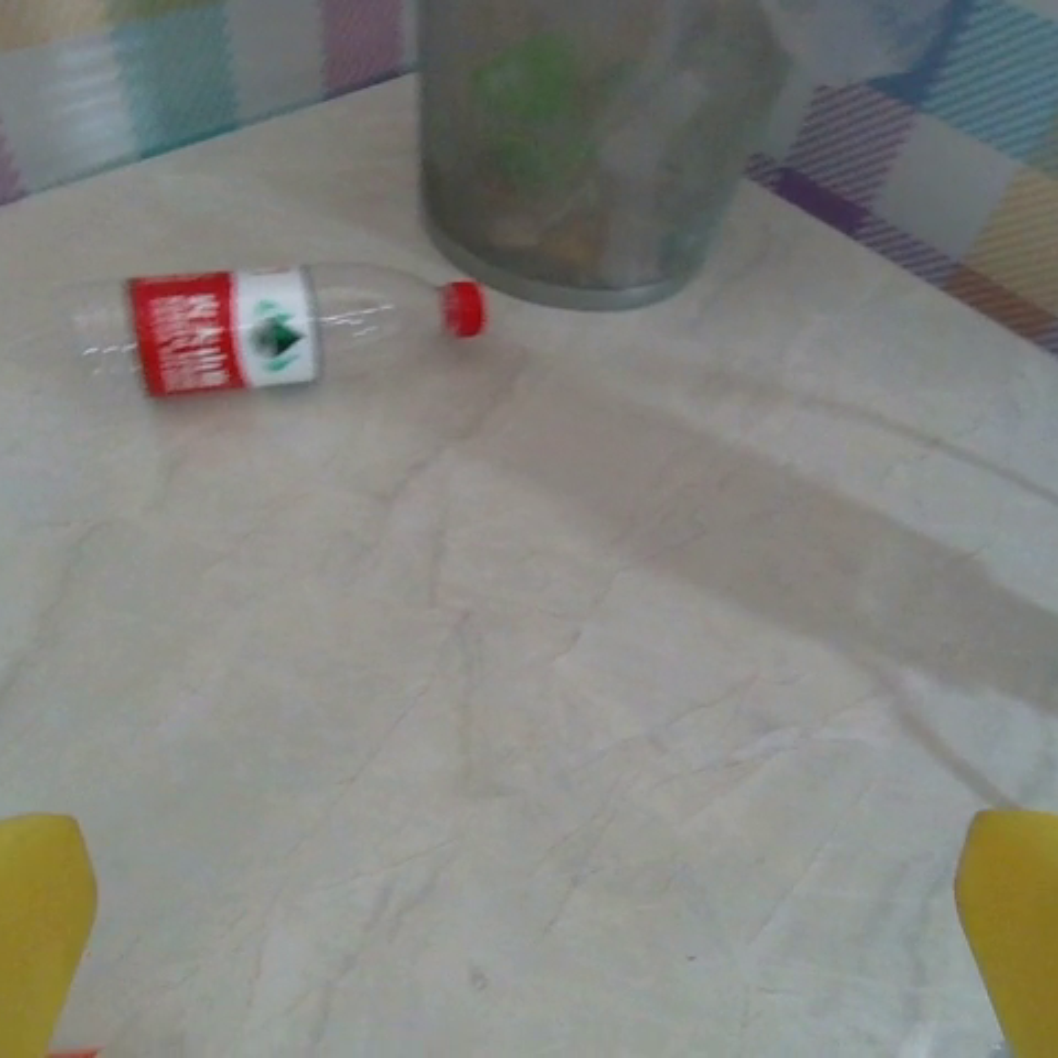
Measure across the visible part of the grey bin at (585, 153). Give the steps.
True span ≈ 20.8 cm
Edge pixels: (419, 155), (748, 155)
Apparent span = 748 - 419 = 329 px
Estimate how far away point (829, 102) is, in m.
0.719
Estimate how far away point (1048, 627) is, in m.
0.467
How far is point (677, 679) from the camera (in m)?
0.413
